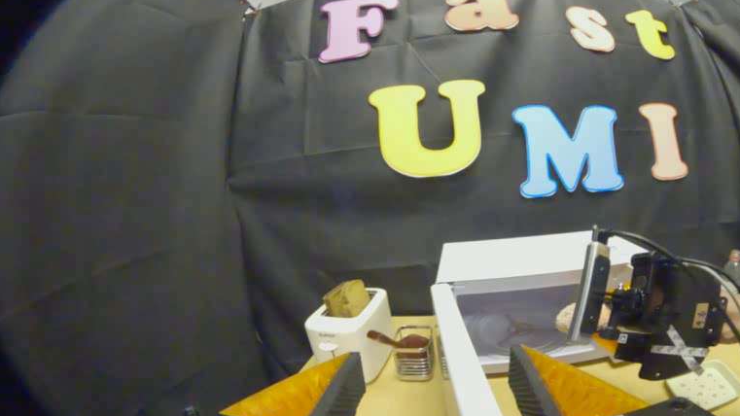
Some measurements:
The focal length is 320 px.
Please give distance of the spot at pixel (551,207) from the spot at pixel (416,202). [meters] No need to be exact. 0.42 m.
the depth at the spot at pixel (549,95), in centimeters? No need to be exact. 82 cm.
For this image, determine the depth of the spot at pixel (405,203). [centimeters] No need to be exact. 89 cm.
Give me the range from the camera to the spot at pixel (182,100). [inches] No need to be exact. 30 in.
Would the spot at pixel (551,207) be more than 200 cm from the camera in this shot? No.
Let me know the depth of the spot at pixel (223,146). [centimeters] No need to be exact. 92 cm.
